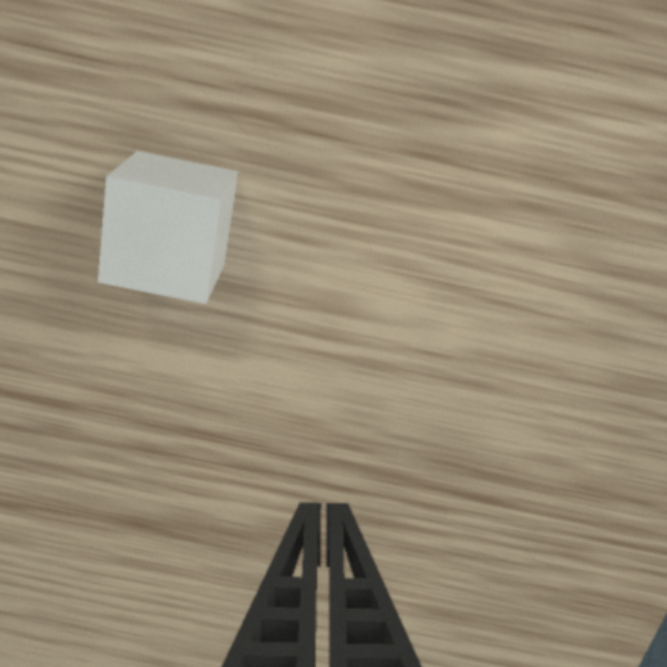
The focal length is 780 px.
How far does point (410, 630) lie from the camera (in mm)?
395

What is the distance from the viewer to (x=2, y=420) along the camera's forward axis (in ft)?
1.152

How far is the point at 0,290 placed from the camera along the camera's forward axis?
323mm

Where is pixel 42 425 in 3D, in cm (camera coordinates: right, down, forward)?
(-13.2, 4.2, 35.1)

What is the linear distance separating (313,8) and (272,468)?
19.5 centimetres

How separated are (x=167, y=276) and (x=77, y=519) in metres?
0.160

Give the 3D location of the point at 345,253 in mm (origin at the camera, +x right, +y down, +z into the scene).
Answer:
(5, -32, 311)

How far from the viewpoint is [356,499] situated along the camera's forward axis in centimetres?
36.2

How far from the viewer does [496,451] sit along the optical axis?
0.348 m

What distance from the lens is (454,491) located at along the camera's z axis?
0.358 metres

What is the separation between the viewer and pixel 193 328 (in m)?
0.328

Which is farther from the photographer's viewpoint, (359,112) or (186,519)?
(186,519)

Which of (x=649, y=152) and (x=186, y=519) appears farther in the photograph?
(x=186, y=519)

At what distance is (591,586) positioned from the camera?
37.8cm

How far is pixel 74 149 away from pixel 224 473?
0.156 m

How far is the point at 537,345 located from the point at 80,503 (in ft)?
0.727

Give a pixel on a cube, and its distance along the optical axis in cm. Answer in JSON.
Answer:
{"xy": [166, 226], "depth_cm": 26.7}
